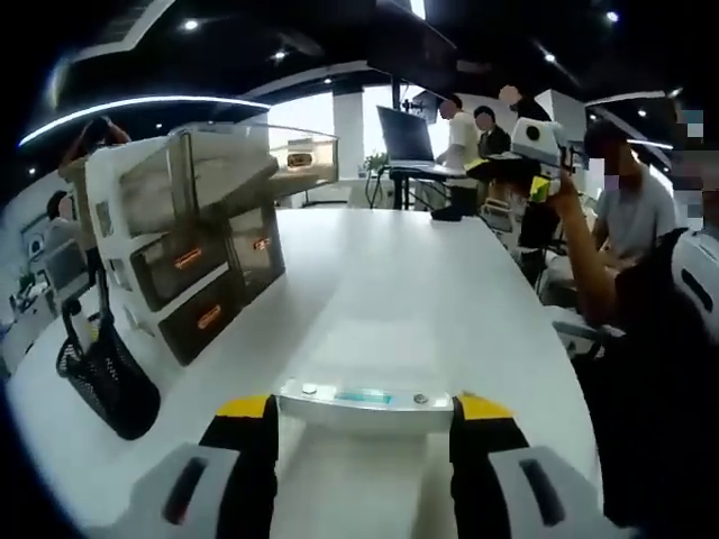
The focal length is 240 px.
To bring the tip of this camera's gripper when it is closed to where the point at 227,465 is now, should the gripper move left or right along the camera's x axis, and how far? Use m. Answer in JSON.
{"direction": "left", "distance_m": 0.039}

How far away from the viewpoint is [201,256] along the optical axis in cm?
20.0

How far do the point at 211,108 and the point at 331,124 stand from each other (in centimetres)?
261.1

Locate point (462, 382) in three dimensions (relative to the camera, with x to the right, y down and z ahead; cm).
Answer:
(8.5, 8.4, 18.0)

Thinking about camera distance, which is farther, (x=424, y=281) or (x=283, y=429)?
(x=424, y=281)

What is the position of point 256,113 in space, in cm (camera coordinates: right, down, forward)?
(-240.3, -385.0, 389.6)

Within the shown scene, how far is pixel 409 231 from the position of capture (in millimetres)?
541

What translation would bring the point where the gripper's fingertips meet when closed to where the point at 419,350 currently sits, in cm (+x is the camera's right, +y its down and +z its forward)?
(5.6, 1.3, 9.3)

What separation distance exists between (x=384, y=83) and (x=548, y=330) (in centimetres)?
499.4

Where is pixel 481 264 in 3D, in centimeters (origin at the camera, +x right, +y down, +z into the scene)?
(20.7, -3.6, 38.0)

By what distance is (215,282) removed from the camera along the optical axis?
223 millimetres

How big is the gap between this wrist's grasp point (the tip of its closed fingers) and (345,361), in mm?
90

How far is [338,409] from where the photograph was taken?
10.0cm

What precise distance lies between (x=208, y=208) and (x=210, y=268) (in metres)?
0.137

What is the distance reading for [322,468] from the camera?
0.122 m

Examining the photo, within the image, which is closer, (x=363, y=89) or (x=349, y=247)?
(x=349, y=247)

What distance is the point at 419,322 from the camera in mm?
254

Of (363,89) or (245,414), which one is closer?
(245,414)

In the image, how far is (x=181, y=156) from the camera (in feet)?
0.256

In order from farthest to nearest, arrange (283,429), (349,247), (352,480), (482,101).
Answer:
(482,101) > (349,247) > (283,429) > (352,480)

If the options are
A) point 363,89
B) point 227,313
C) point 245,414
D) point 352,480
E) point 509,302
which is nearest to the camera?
point 245,414

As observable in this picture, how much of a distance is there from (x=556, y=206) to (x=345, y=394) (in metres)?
0.397

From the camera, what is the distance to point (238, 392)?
174 millimetres

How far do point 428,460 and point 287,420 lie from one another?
10.9cm

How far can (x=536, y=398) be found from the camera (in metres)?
0.150

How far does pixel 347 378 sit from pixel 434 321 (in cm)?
11.8

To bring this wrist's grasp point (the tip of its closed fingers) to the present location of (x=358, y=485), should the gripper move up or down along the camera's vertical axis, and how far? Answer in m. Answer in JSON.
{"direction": "down", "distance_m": 0.078}
